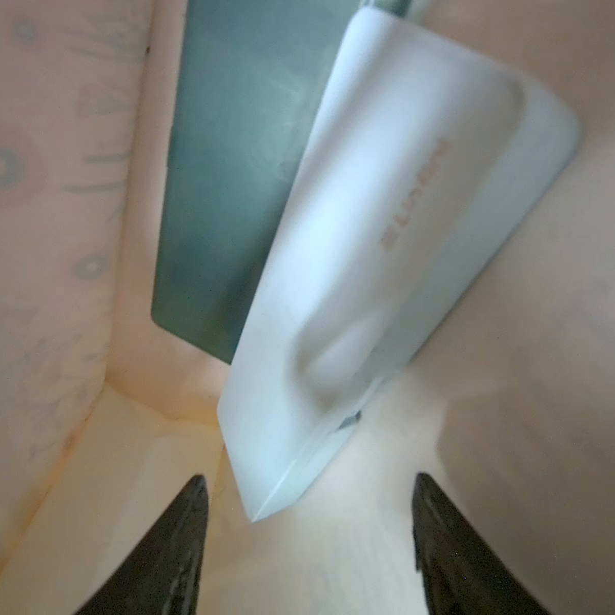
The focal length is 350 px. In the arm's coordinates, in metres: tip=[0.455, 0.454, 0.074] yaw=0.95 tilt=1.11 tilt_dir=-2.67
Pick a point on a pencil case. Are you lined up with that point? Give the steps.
Pencil case: pixel (377, 255)
Going straight down, the gripper lands at: (436, 454)
Error right in the image ≈ 0.003 m
Error up in the image ≈ 0.063 m
Image right, in the arm's axes = (cos(yaw), sin(yaw)) = (cos(0.95), sin(0.95)) = (0.582, 0.813)
Image up, in the arm's axes = (-sin(yaw), cos(yaw)) = (-0.813, 0.582)
Move = error right * image right + error up * image up = 0.003 * (0.582, 0.813) + 0.063 * (-0.813, 0.582) = (-0.049, 0.039) m
New position = tip + move = (0.455, 0.454) + (-0.049, 0.039) = (0.406, 0.493) m
Distance to move = sqrt((-0.049)^2 + 0.039^2) = 0.063 m
Lined up (within 0.02 m)? 0.063 >= 0.02, so no
